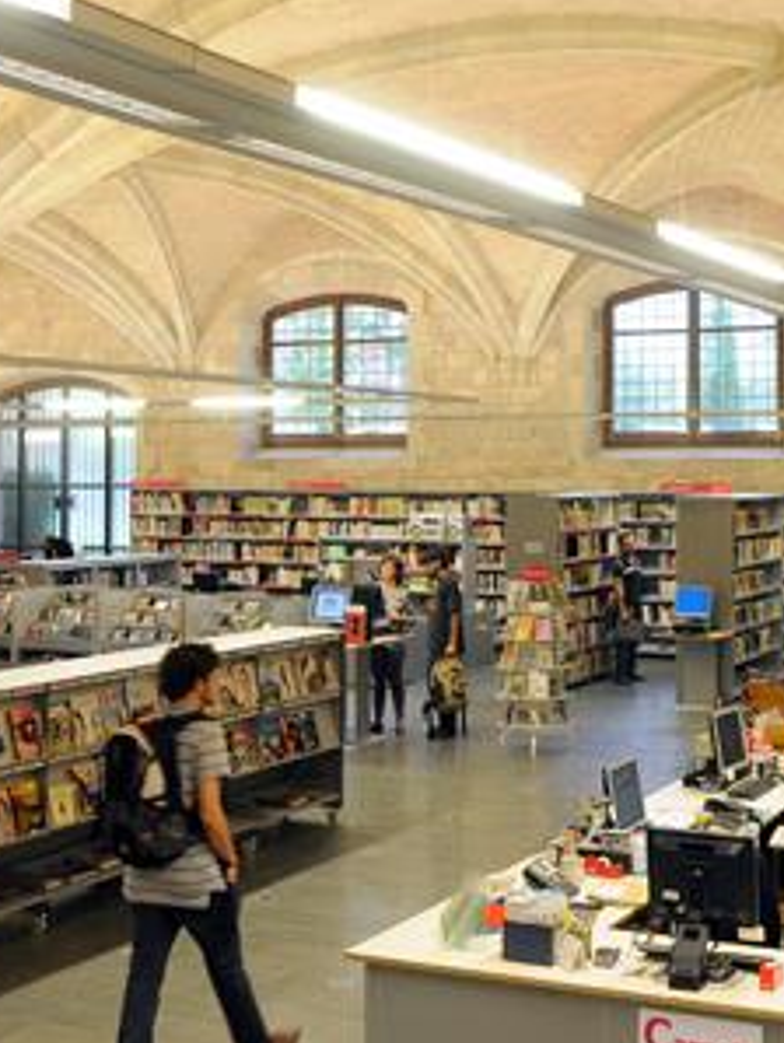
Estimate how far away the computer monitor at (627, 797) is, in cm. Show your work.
Opposite edges: (618, 761), (630, 828)
True span ≈ 28.6 cm
Span in the image = √((630 − 618)² + (828 − 761)²) = 68 px
Focal length ≈ 1630 px
Distance = focal length × true span / span in the image = 1630 × 28.6 / 68 = 685.6 cm
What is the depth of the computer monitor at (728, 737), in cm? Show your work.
Opposite edges: (720, 708), (726, 776)
True span ≈ 34.7 cm
Span in the image = √((726 − 720)² + (776 − 708)²) = 68 px
Distance = focal length × true span / span in the image = 1630 × 34.7 / 68 = 831.8 cm
